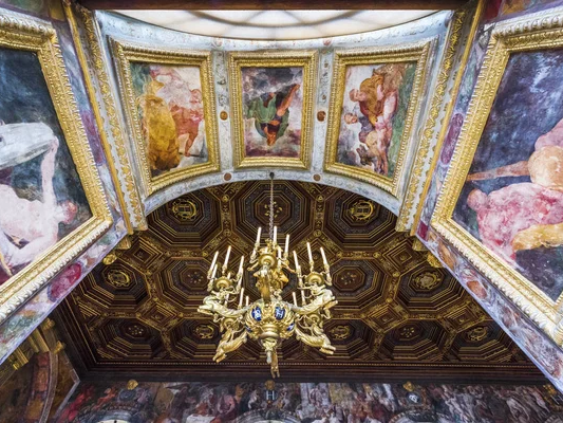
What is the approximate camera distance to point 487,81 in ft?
12.8

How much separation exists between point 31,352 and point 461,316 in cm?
1105

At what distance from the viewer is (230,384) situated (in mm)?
9296

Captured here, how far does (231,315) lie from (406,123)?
398 cm

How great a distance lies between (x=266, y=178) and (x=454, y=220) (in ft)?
11.8

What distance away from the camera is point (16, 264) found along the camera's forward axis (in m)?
3.52

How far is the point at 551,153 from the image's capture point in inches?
129

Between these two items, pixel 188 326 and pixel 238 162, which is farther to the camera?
pixel 188 326

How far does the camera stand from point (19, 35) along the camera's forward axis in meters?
3.35

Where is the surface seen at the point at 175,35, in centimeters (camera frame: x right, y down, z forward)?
(-169, -281, 519)

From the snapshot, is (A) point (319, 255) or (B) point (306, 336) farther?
(A) point (319, 255)

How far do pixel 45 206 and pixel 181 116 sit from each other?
8.63 feet

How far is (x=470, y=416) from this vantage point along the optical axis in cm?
863

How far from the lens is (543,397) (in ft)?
30.3

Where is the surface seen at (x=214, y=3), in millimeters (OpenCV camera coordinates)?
(-842, -2619, 4116)

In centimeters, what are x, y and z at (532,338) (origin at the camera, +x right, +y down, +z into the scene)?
(266, 135, 357)

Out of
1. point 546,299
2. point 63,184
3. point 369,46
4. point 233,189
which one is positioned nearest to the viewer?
point 546,299

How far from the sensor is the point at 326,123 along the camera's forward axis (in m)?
6.06

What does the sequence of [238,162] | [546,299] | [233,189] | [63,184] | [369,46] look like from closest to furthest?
[546,299] → [63,184] → [369,46] → [238,162] → [233,189]

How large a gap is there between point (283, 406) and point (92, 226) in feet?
22.7

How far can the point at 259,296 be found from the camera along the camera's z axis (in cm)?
930

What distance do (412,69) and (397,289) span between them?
6.00 meters

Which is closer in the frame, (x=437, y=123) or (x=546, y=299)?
(x=546, y=299)
